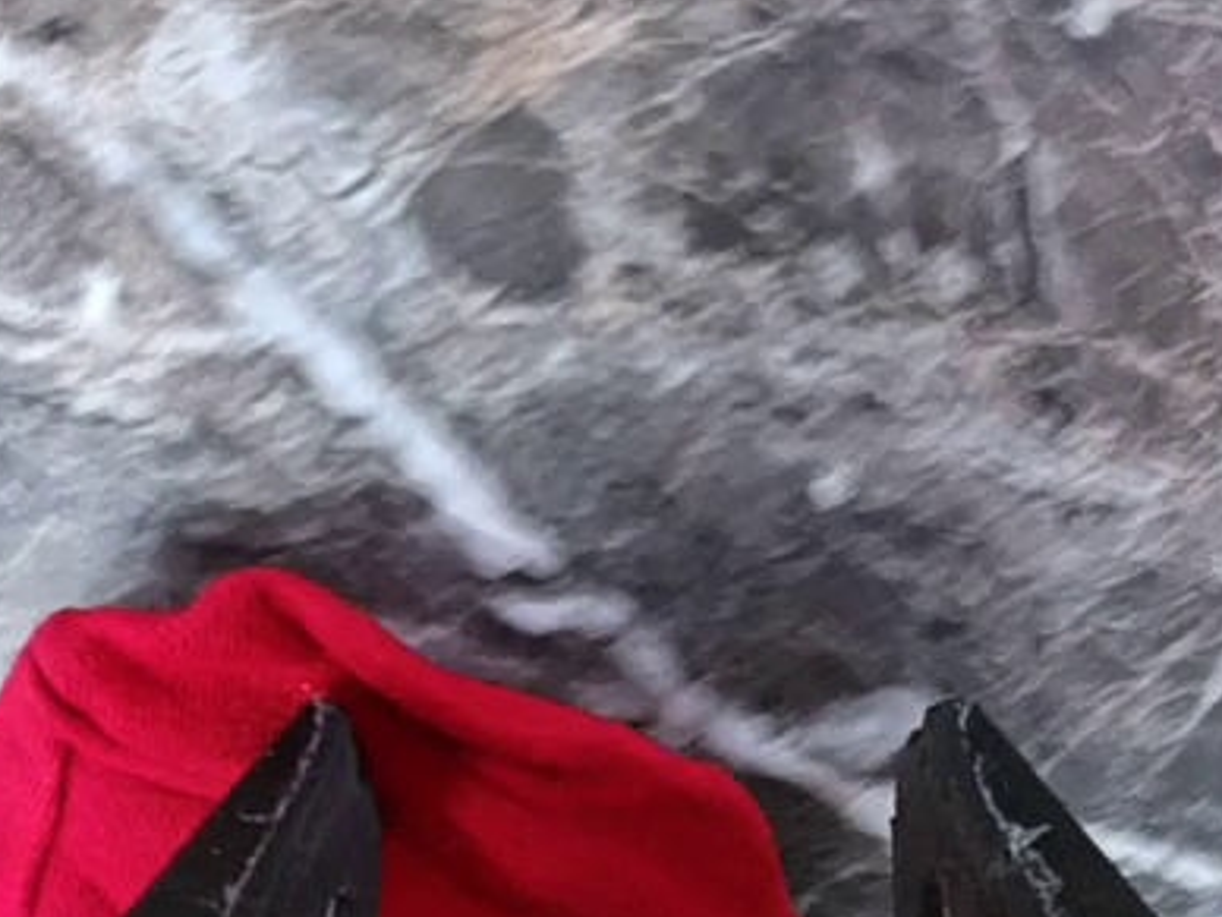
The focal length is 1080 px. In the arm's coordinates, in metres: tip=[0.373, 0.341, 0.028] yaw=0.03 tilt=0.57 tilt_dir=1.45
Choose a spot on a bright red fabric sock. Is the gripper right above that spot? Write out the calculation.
Bright red fabric sock: at (584, 909)
Going straight down, the gripper lands at: (626, 651)
Offset right in the picture ≈ -0.005 m
Offset up in the picture ≈ -0.024 m
Picture right, in the arm's axes = (cos(yaw), sin(yaw)) = (cos(0.03), sin(0.03)) = (1.000, 0.030)
Picture up, in the arm's axes = (-sin(yaw), cos(yaw)) = (-0.030, 1.000)
Move = offset right × picture right + offset up × picture up = -0.005 × (1.000, 0.030) + (-0.024) × (-0.030, 1.000) = (-0.004, -0.024) m
New position = tip + move = (0.373, 0.341) + (-0.004, -0.024) = (0.369, 0.317) m
Distance to move = √((-0.004)² + (-0.024)²) = 0.024 m
Lined up (within 0.02 m)? 0.024 ≥ 0.02, so no
